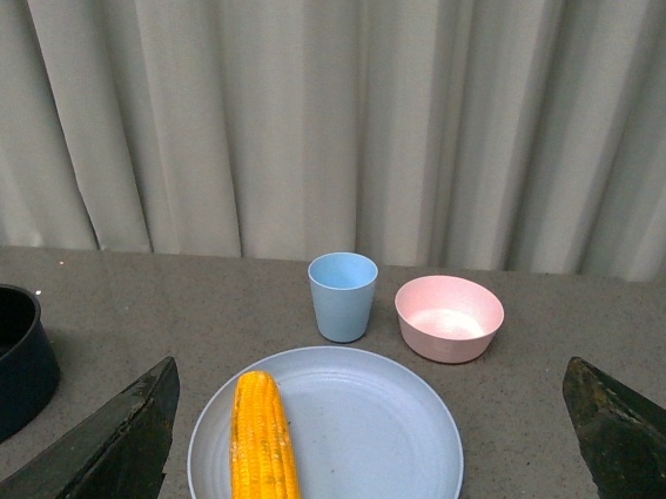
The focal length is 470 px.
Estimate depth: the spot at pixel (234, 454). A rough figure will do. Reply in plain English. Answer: In this image, the depth of the spot at pixel (234, 454) is roughly 36 centimeters.
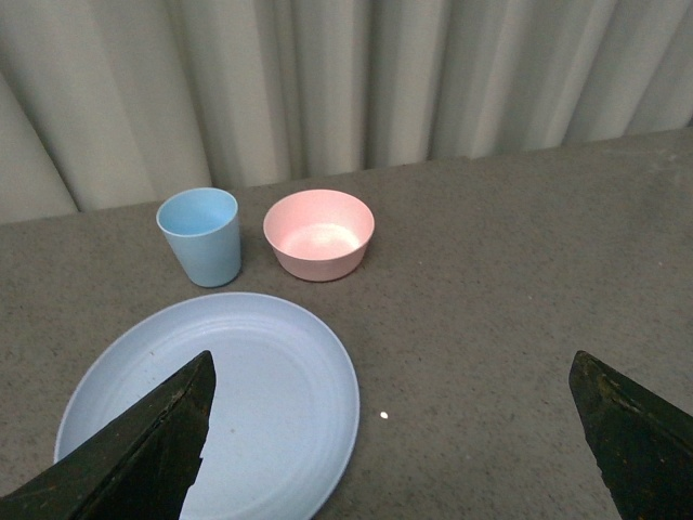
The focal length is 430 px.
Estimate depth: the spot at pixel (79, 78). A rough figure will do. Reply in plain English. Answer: In this image, the depth of the spot at pixel (79, 78) is roughly 45 centimeters.
